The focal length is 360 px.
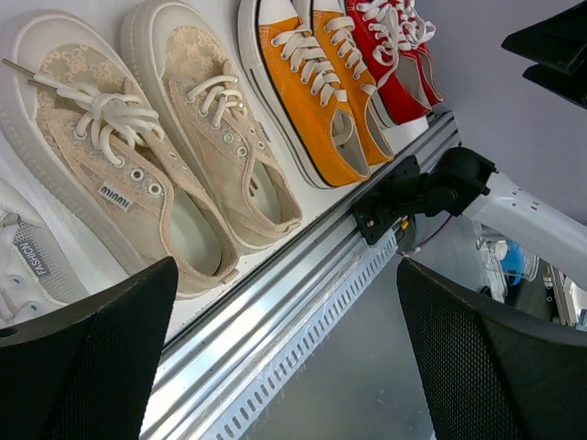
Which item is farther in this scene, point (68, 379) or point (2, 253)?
point (2, 253)

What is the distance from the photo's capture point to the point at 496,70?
67.5 cm

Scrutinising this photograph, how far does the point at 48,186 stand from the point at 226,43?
0.781 ft

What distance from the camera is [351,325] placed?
1.694 feet

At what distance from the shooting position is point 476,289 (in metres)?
0.807

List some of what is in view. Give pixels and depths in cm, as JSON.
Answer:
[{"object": "red shoes", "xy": [394, 50], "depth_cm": 51.2}, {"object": "orange shoes", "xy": [312, 92], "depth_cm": 40.5}, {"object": "beige shoes", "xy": [111, 156], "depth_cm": 24.7}]

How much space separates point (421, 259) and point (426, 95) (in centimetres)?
28.3

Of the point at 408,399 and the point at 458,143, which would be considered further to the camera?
the point at 458,143

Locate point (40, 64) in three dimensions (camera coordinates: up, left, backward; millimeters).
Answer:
(104, 167, -235)

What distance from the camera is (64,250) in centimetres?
28.5

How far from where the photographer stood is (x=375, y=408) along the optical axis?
544 mm

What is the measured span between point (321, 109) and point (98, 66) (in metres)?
0.229

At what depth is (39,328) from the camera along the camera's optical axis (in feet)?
0.255

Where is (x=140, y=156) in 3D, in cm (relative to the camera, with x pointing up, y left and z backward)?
(4.7, 10.9, -25.5)

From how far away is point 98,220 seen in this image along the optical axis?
0.276 metres

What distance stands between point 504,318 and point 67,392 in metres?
0.098

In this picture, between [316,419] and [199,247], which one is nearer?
[199,247]

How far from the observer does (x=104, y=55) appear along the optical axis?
263mm
